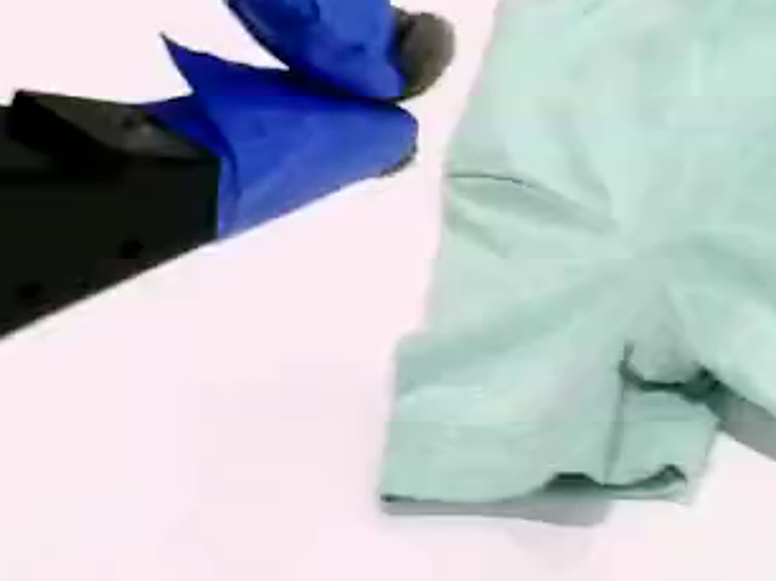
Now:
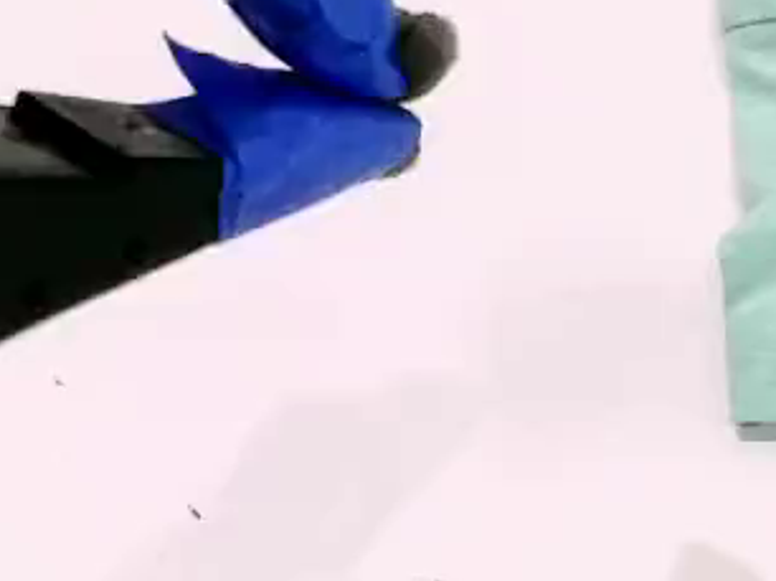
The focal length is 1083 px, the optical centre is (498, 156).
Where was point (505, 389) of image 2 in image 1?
[201, 458]
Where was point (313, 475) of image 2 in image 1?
[2, 526]
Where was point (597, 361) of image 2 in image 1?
[284, 439]
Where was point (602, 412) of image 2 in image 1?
[276, 483]
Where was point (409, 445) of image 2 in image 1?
[100, 503]
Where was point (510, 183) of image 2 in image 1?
[256, 278]
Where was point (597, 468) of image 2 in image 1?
[258, 532]
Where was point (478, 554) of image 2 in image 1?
out of view
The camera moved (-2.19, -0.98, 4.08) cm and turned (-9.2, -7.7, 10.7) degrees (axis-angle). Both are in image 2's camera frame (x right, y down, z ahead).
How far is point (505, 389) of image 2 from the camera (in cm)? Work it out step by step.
Same point in image 1: (201, 458)
Lens distortion: too large to triangulate
Depth by eye ≈ 21.0 cm
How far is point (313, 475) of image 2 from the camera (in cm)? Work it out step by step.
Same point in image 1: (2, 526)
Lens distortion: too large to triangulate
Depth by eye ≈ 23.5 cm
